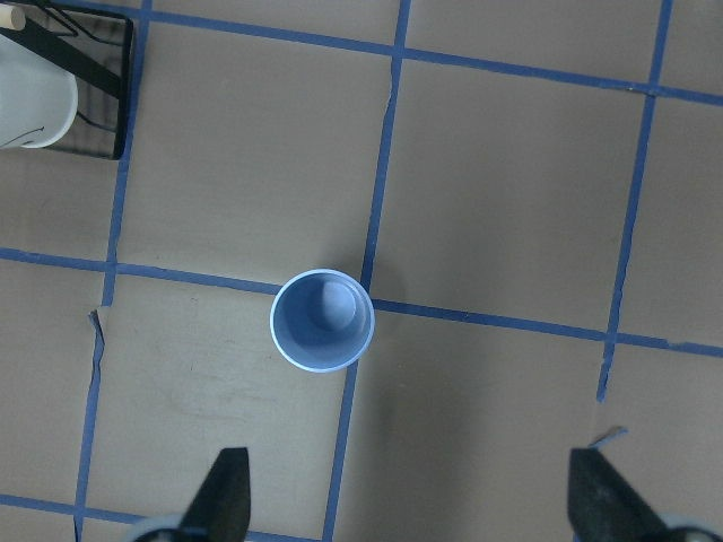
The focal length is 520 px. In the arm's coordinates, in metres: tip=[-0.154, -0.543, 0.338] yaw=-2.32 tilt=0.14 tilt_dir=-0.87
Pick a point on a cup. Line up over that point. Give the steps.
Cup: at (322, 311)
Spot straight below the gripper: (375, 341)
Gap right in the picture ≈ -0.051 m
Gap up in the picture ≈ 0.031 m
Picture right, in the arm's axes = (cos(yaw), sin(yaw)) = (cos(-2.32), sin(-2.32)) = (-0.681, -0.732)
Picture up, in the arm's axes = (-sin(yaw), cos(yaw)) = (0.732, -0.681)
Move = gap right * picture right + gap up * picture up = -0.051 * (-0.681, -0.732) + 0.031 * (0.732, -0.681) = (0.057, 0.016) m
Goal = tip + move = (-0.154, -0.543) + (0.057, 0.016) = (-0.097, -0.527) m
Distance to move = sqrt(0.057^2 + 0.016^2) = 0.059 m
Lined up to begin with (within 0.02 m)? 0.059 >= 0.02, so no
